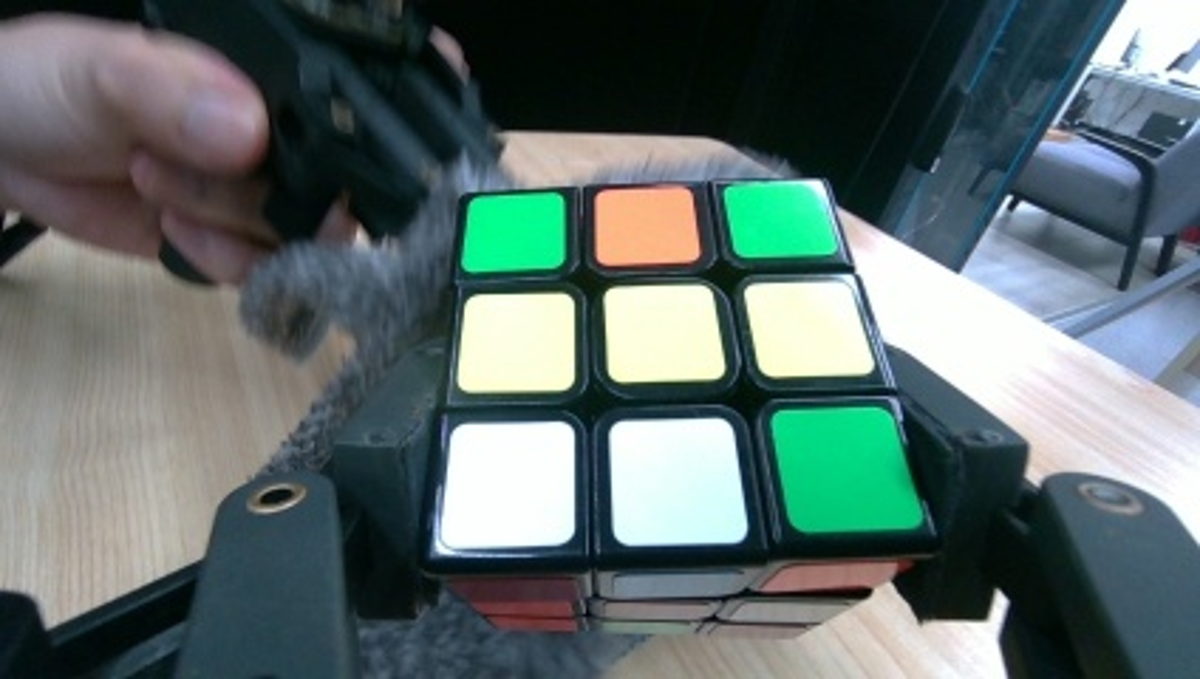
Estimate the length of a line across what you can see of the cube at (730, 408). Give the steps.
Real span ≈ 6.0 cm
Opposite edges: (442, 408), (898, 408)
Apparent span = 898 - 442 = 456 px
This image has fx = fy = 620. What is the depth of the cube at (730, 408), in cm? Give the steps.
Depth = focal length × real span / apparent span = 620 × 6.0 / 456 = 8.2 cm
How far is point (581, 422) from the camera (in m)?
0.08
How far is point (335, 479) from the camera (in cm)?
7.1
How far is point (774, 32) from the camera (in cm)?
141.6
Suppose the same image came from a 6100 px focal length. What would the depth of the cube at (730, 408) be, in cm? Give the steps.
Depth = focal length × real span / apparent span = 6100 × 6.0 / 456 = 80.3 cm
